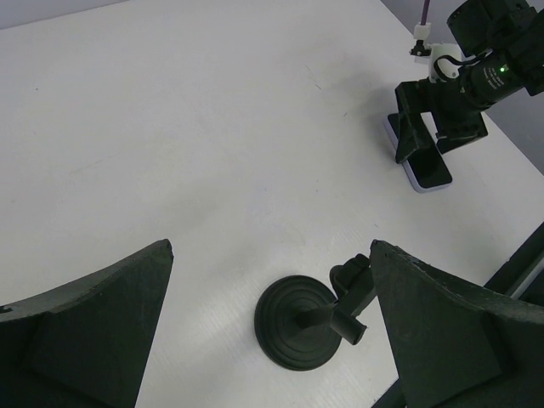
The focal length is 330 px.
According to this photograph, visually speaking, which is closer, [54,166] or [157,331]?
[157,331]

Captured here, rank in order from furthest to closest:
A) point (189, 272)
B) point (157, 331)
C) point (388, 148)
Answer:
point (388, 148), point (189, 272), point (157, 331)

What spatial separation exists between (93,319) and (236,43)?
0.573m

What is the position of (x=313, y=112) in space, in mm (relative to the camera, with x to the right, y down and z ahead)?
(64, -159, 548)

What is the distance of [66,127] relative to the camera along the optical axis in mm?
440

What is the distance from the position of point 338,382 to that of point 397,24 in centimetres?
69.0

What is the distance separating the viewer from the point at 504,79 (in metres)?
0.381

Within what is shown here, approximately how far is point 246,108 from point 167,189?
0.599ft

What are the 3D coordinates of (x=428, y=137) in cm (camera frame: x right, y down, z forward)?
(22.5, -10.5, 48.2)

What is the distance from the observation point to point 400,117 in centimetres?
50.5

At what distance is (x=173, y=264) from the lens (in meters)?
0.406

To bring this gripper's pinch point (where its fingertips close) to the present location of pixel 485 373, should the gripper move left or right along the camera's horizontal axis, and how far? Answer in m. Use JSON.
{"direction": "right", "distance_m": 0.046}

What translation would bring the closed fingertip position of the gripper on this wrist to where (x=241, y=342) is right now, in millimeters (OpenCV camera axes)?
(-37, 139, 242)

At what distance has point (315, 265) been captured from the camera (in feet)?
1.472

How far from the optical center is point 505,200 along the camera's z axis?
575 mm

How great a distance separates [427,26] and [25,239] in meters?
0.597

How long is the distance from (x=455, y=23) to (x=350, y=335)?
0.404 metres

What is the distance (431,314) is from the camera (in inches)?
3.65

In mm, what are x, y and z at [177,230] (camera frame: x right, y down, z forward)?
(-123, 27, 423)

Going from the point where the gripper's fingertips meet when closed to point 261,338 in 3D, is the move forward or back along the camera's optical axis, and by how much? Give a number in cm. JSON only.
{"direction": "forward", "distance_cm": 24.1}

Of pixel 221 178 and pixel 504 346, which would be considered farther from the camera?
pixel 221 178

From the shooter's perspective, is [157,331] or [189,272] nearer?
[157,331]

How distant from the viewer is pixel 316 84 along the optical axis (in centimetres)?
57.4

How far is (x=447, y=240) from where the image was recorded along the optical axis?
0.514 m

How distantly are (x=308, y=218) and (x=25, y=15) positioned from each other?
0.505 meters

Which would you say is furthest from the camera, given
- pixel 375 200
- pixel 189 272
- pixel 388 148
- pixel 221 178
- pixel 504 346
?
pixel 388 148

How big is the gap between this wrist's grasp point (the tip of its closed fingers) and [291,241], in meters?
0.306
